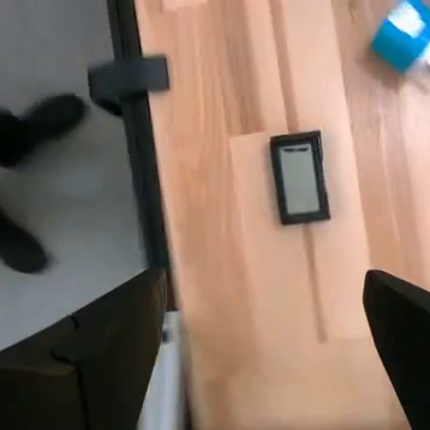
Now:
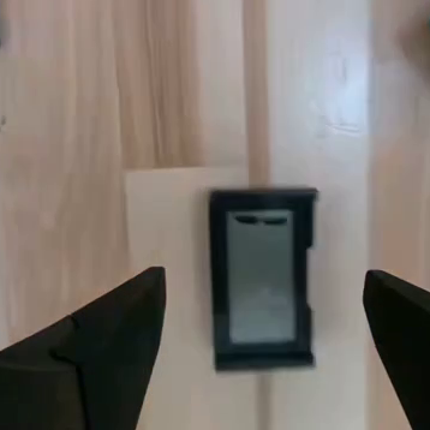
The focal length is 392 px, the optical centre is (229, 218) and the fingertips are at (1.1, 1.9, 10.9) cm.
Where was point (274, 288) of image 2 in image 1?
[306, 185]
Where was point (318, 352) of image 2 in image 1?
[332, 213]
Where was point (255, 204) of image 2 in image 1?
[291, 142]
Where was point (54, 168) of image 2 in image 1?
[196, 143]
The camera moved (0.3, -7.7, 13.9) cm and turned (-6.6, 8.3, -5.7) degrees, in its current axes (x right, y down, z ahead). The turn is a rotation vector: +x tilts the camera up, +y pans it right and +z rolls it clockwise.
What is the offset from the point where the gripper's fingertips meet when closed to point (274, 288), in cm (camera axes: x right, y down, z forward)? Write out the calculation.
In image 1: (306, 185)
Lens distortion: small
Corrected for the turn = (306, 185) rotated by (6.6, -8.3, 5.7) degrees = (254, 145)
Parallax in y = 145 - 288 = -143 px
Pixels from centre = 145 - 218 = -73 px
Depth = (focal length * move down - pixels from centre * move ahead) / parallax = (392 * (-7.7) - (-73) * 13.9) / (-143) = (-3018.4 - (-1014.7)) / (-143) = -2003.7 / (-143) = 14.0 cm
Right of the camera = (x - centre x) * depth / focal length = (274 - 229) * 14.0 / 392 = 1.6 cm
Down from the camera = (y - centre y) * depth / focal length = (288 - 218) * 14.0 / 392 = 2.5 cm
Offset = (right, down, depth) - fingertips = (1.6, 2.5, 14.0) - (1.1, 1.9, 10.9) = (0.5, 0.6, 3.1) cm
Between the fingers? no
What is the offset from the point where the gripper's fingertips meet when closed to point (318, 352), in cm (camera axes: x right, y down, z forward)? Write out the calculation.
In image 1: (332, 213)
Lens distortion: small
Corrected for the turn = (332, 213) rotated by (6.6, -8.3, 5.7) degrees = (276, 176)
Parallax in y = 176 - 352 = -176 px
Pixels from centre = 176 - 218 = -42 px
Depth = (focal length * move down - pixels from centre * move ahead) / parallax = (392 * (-7.7) - (-42) * 13.9) / (-176) = (-3018.4 - (-583.8)) / (-176) = -2434.6 / (-176) = 13.8 cm
Right of the camera = (x - centre x) * depth / focal length = (318 - 229) * 13.8 / 392 = 3.1 cm
Down from the camera = (y - centre y) * depth / focal length = (352 - 218) * 13.8 / 392 = 4.7 cm
Offset = (right, down, depth) - fingertips = (3.1, 4.7, 13.8) - (1.1, 1.9, 10.9) = (2.0, 2.8, 2.9) cm
Between the fingers? no
